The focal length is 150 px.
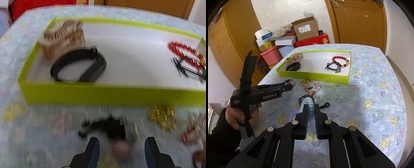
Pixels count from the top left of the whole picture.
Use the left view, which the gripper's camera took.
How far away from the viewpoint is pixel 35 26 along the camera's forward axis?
27.8 centimetres

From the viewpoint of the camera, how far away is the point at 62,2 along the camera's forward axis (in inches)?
25.99

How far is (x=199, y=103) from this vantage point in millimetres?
154

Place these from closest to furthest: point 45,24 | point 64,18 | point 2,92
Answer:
point 2,92
point 64,18
point 45,24

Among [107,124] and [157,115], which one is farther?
[157,115]

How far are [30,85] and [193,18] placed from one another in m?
1.546

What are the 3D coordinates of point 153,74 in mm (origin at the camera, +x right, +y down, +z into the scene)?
(66, -13, 193)

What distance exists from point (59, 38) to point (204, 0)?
144.9 centimetres

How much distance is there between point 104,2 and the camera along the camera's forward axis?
885mm

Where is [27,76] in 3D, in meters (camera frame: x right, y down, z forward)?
(-0.080, -0.009, 0.148)

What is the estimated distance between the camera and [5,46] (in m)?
0.226

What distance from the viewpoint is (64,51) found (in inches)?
7.51

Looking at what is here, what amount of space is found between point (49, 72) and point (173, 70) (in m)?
0.170

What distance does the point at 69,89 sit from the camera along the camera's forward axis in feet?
0.432

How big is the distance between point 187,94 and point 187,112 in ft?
0.088

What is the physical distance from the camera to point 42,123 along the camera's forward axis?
0.133 m

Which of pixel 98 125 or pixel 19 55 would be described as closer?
pixel 98 125
